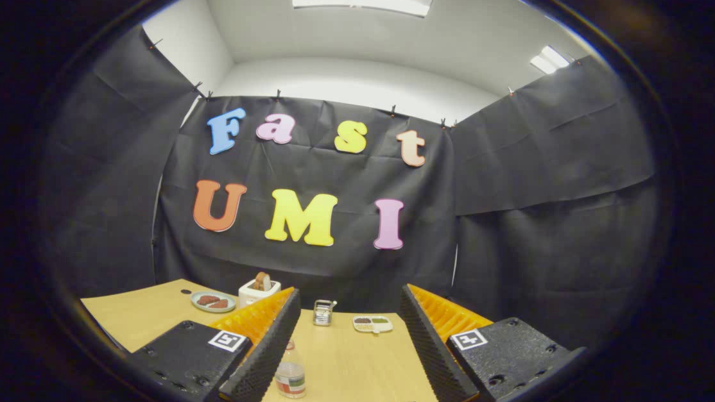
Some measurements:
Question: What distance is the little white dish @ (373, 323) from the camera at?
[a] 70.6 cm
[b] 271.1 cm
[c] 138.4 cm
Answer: a

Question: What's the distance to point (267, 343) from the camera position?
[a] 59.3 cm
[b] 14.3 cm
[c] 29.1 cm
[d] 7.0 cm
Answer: d

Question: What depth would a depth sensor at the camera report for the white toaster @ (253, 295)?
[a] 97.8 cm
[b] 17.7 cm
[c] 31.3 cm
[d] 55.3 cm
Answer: d

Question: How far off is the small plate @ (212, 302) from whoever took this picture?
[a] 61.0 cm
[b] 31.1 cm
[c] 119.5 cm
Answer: a

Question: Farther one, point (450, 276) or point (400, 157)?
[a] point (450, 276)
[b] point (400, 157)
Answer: b

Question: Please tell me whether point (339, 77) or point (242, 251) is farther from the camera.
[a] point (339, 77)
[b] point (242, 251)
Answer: a

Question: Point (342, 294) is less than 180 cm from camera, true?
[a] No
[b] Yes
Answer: b

